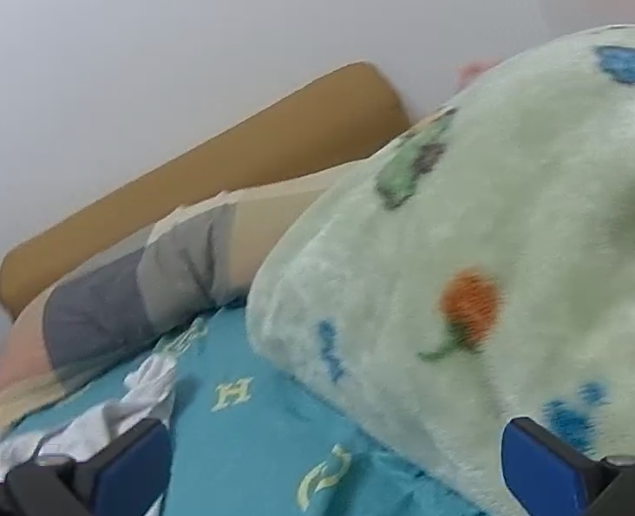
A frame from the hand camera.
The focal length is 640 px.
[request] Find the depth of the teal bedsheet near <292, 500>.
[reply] 45.2 cm
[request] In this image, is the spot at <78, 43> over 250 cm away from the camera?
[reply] No
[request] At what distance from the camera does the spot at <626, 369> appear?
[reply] 26.0 cm
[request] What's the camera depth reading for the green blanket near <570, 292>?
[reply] 29.6 cm
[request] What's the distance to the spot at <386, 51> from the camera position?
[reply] 118.8 cm
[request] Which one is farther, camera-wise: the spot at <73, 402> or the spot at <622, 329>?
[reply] The spot at <73, 402>
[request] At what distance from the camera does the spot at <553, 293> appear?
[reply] 30.1 cm
